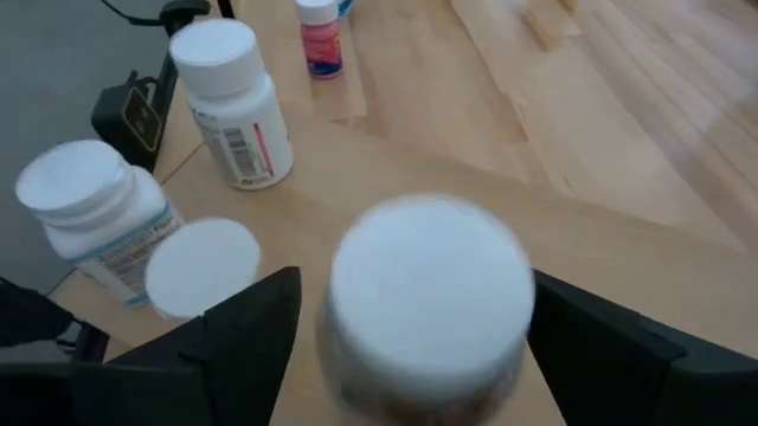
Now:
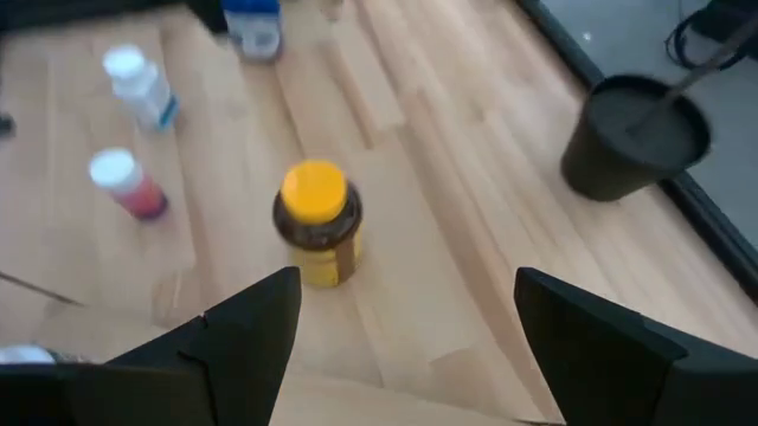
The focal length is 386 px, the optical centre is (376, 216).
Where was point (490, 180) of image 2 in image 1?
[687, 82]
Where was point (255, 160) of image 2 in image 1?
[425, 45]
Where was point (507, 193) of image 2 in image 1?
[711, 94]
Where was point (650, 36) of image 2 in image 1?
out of view
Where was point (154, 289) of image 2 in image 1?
[324, 126]
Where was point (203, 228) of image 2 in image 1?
[374, 88]
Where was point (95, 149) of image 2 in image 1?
[276, 27]
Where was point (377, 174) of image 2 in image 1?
[554, 66]
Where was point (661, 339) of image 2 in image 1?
on the gripper
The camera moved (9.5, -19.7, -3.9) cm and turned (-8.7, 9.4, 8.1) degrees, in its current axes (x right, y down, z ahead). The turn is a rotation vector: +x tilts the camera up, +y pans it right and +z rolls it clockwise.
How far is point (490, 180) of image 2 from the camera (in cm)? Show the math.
In image 1: (687, 82)
Lens distortion: small
With the camera's turn undone = (687, 82) rotated by (8.7, -9.4, -8.1) degrees = (587, -7)
Parallax in y = -7 − 180 = -187 px
Pixels from centre = -7 − 216 = -223 px
Depth = (focal length × move down − pixels from centre × move ahead) ÷ parallax = (386 × (-19.7) − (-223) × (-3.9)) ÷ (-187) = (-7604.2 − 869.7) ÷ (-187) = -8473.9 ÷ (-187) = 45.3 cm
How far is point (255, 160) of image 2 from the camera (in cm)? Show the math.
In image 1: (425, 45)
Lens distortion: small
With the camera's turn undone = (425, 45) rotated by (8.7, -9.4, -8.1) degrees = (332, -31)
Parallax in y = -31 − 160 = -191 px
Pixels from centre = -31 − 216 = -247 px
Depth = (focal length × move down − pixels from centre × move ahead) ÷ parallax = (386 × (-19.7) − (-247) × (-3.9)) ÷ (-191) = (-7604.2 − 963.3) ÷ (-191) = -8567.5 ÷ (-191) = 44.9 cm
